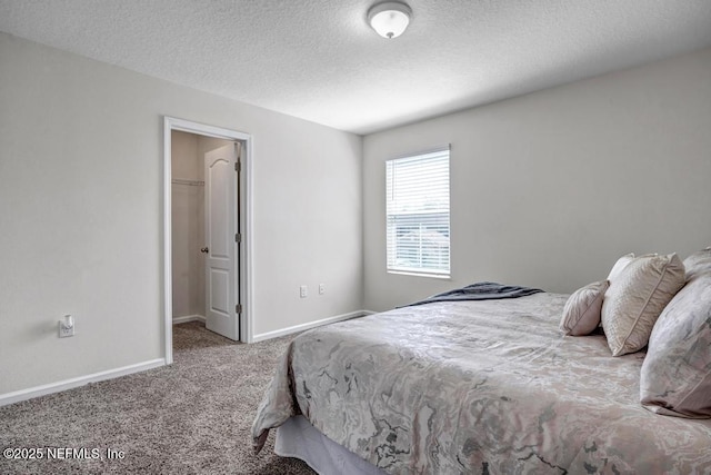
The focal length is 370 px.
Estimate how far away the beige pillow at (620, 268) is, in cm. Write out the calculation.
Edge pixels: (633, 253), (606, 279)
Physical span ≈ 21.2 cm
Span in pixels = √((633 - 606)² + (279 - 253)²) = 37 px
Distance = focal length · physical span / span in pixels = 370 · 21.2 / 37 = 212.0 cm
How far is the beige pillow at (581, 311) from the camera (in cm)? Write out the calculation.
Edge pixels: (590, 283), (577, 336)
Physical span ≈ 24.6 cm
Span in pixels = √((590 - 577)² + (336 - 283)²) = 55 px
Distance = focal length · physical span / span in pixels = 370 · 24.6 / 55 = 165.5 cm
